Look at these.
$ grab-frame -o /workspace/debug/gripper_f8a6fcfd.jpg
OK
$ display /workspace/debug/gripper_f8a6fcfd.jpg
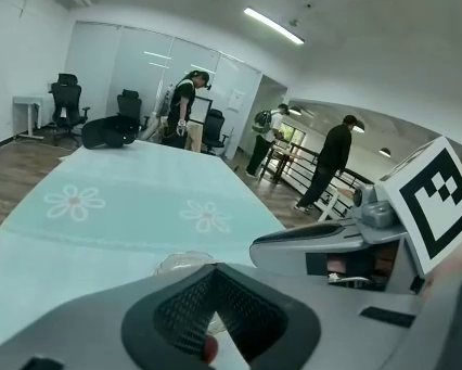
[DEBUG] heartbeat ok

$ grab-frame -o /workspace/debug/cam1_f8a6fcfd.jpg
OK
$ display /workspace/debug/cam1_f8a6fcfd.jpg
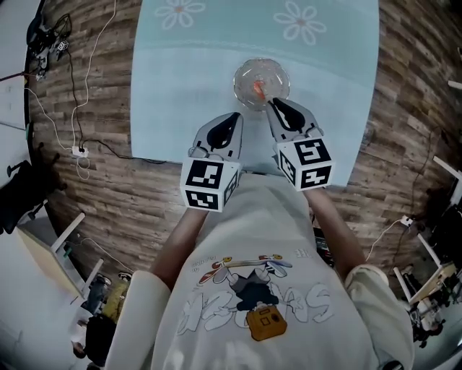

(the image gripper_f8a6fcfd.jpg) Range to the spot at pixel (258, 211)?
Seen from the camera, the spot at pixel (258, 211) lies at a depth of 24.5 inches.
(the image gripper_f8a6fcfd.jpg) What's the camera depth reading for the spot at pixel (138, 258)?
Seen from the camera, the spot at pixel (138, 258) lies at a depth of 10.6 inches.
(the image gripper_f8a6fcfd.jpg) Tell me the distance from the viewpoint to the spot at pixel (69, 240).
Judging by eye, the spot at pixel (69, 240) is 8.7 inches from the camera.
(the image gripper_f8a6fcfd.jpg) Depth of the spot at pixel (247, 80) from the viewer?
From where the picture was taken, the spot at pixel (247, 80) is about 141.0 inches away.
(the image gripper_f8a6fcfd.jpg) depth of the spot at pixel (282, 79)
The depth of the spot at pixel (282, 79) is 150.2 inches.
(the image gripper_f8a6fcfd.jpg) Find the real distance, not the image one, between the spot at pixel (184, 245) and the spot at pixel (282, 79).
The spot at pixel (184, 245) and the spot at pixel (282, 79) sit about 186.1 inches from each other.
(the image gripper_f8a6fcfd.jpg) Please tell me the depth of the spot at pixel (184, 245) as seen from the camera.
Along the camera's viewing axis, the spot at pixel (184, 245) is 13.7 inches out.
